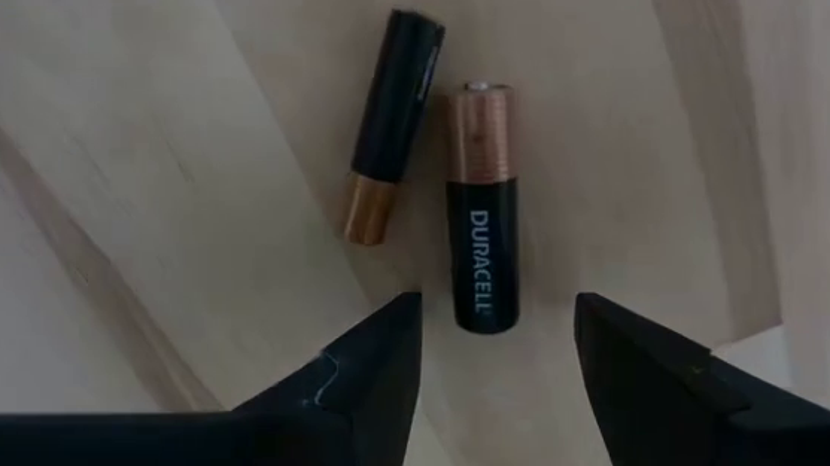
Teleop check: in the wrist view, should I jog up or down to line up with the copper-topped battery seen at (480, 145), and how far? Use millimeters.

up by 39 millimetres

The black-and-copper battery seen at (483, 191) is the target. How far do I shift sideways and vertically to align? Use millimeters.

left by 4 millimetres, up by 31 millimetres

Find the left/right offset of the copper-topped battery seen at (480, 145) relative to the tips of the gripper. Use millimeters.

left by 5 millimetres

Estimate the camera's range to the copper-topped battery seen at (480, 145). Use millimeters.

88 millimetres

